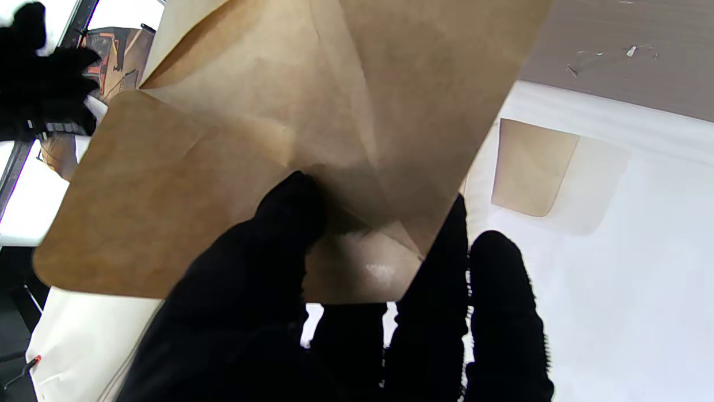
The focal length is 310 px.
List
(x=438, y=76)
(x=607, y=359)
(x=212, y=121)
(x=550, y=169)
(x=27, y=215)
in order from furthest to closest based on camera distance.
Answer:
(x=27, y=215) → (x=550, y=169) → (x=607, y=359) → (x=212, y=121) → (x=438, y=76)

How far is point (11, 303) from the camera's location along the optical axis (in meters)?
2.04

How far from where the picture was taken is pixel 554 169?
15.15 inches

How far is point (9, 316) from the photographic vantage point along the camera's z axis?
6.387 feet

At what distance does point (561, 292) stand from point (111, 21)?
3.33 meters

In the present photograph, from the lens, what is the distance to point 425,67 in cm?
9.9

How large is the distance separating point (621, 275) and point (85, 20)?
11.118 ft

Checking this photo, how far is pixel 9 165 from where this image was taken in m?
2.02

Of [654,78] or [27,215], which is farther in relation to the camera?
[27,215]

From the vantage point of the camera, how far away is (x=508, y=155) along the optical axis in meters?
0.41

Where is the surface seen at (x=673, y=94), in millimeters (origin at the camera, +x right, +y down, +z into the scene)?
(325, -109, 333)

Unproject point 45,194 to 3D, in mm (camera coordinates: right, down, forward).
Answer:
(-2377, -46, 2261)

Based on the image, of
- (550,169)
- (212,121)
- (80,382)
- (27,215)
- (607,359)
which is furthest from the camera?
(27,215)

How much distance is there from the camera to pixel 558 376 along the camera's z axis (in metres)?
0.33

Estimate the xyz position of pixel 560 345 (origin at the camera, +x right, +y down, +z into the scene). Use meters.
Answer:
(0.216, 0.154, 0.340)

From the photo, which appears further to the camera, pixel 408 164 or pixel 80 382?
pixel 80 382

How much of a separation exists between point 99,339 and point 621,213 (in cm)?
113.4

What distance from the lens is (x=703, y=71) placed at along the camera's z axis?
0.961 feet

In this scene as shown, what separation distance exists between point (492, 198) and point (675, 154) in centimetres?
18.7

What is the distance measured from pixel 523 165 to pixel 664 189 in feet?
0.45

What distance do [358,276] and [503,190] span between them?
34.8cm

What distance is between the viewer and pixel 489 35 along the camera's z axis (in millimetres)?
95
